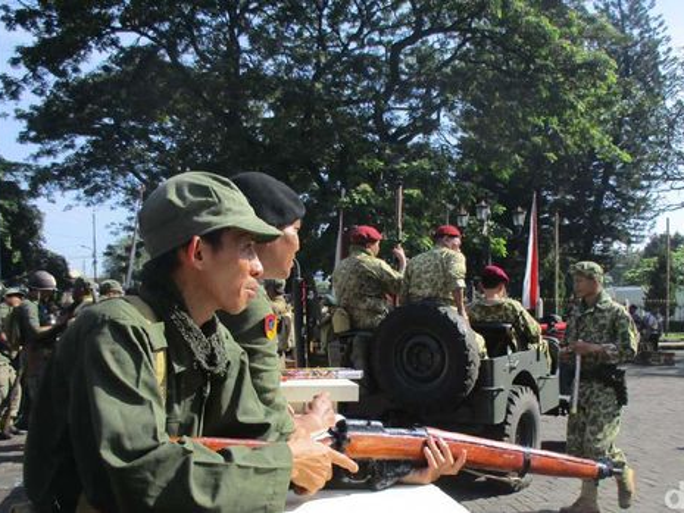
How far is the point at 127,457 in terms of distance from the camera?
4.19ft

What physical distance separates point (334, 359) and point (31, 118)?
55.4ft

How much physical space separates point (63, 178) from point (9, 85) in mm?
2882

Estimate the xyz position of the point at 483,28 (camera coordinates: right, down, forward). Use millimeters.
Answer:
(3869, -6242, 20071)

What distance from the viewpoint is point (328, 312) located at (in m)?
7.45

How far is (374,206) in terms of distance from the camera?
60.7 ft

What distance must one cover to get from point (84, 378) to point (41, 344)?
296 inches

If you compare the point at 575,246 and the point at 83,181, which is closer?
the point at 83,181

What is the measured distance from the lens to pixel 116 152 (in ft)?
67.6

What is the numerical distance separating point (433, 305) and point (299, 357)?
45.5 inches

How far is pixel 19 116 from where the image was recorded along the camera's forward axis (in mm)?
21173

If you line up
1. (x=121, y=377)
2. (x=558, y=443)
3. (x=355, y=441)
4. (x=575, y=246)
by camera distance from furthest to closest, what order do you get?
(x=575, y=246)
(x=558, y=443)
(x=355, y=441)
(x=121, y=377)

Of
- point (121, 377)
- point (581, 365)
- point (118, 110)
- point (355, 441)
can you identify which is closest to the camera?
point (121, 377)

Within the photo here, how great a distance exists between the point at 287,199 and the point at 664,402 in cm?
1164

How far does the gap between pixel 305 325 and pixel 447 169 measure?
1539 centimetres

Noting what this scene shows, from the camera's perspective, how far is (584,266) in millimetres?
5594

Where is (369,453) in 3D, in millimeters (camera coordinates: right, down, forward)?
(84, 591, 2207)

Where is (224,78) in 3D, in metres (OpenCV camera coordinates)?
(-2.94, -4.45, 18.56)

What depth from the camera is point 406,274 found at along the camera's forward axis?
6.84 m

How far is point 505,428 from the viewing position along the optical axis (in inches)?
238

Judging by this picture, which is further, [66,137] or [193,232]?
[66,137]

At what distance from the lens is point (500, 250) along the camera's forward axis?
21.6 m
